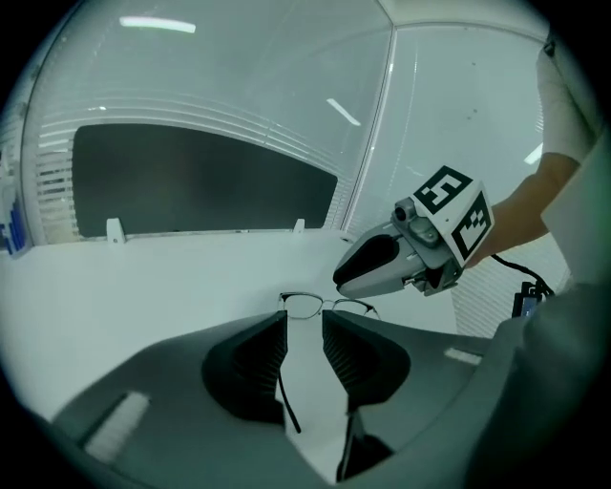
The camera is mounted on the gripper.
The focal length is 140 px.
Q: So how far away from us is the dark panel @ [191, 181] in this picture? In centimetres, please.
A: ~26.1 centimetres
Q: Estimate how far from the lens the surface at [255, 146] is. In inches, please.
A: ~12.5 inches
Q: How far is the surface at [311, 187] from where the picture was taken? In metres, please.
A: ~0.506 metres
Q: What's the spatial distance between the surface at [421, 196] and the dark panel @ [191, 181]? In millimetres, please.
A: ~415 millimetres
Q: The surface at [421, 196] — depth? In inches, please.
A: ~5.1 inches
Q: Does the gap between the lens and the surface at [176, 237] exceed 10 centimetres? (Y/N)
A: Y
